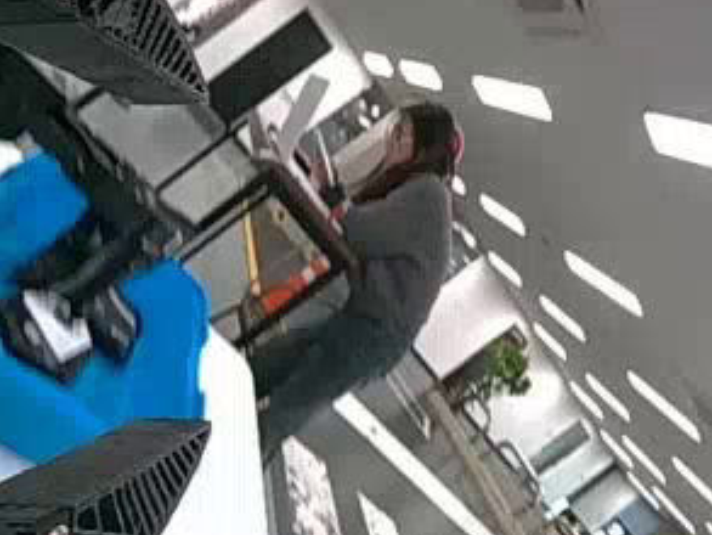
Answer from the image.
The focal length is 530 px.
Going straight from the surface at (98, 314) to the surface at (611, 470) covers 8.346 m.
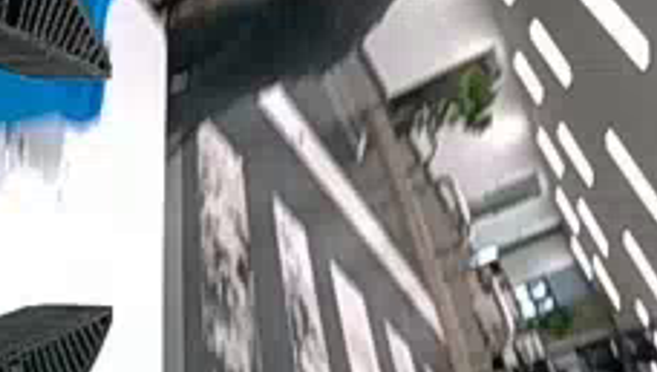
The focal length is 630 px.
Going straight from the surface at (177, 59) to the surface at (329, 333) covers 2.104 m.
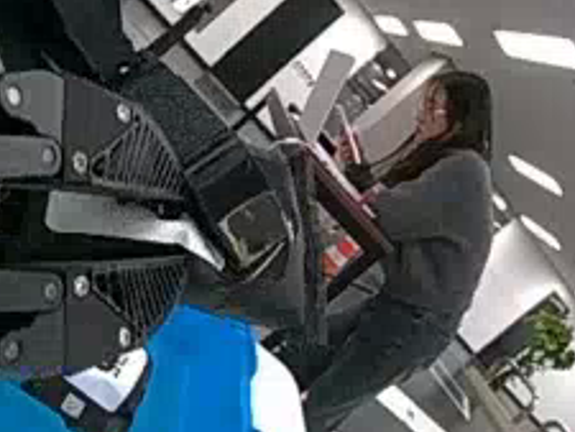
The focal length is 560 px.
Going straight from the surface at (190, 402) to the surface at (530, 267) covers 7.355 m.
